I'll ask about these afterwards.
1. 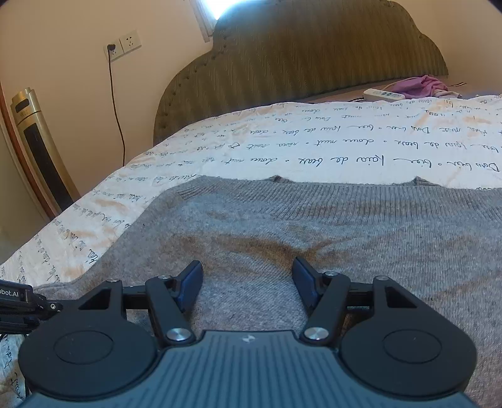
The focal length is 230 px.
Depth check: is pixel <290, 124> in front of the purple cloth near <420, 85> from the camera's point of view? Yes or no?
Yes.
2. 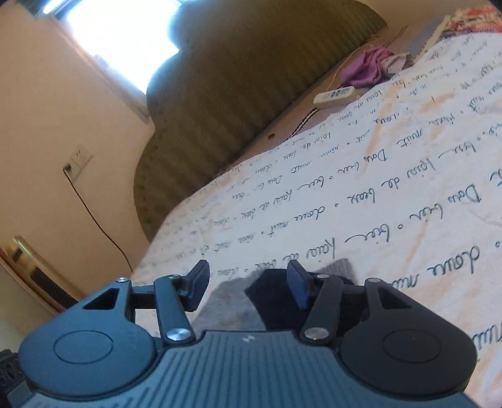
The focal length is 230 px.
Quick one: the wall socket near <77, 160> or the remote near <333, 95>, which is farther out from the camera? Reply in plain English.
The wall socket, I'd say.
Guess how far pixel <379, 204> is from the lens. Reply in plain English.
Looks like 22.7 cm.
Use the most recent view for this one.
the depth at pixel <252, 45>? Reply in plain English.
91.5 cm or so.
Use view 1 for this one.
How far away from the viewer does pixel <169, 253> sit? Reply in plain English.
15.9 cm from the camera.
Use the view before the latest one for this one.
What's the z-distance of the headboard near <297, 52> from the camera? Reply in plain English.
Its depth is about 88.7 cm.
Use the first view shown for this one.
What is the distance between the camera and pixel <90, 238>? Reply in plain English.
Pixel <90, 238> sits about 29.5 cm away.
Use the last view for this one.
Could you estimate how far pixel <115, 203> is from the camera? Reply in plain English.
Close to 91.2 cm.
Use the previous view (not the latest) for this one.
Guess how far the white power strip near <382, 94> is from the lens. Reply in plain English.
I'd estimate 64.1 cm.
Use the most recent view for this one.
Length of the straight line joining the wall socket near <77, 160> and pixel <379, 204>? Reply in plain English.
Estimated: 111.5 cm.
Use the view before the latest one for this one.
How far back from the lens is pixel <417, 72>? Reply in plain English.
Its depth is about 104.3 cm.
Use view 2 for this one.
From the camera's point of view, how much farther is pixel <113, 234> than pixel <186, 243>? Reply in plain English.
Estimated 37.1 cm.
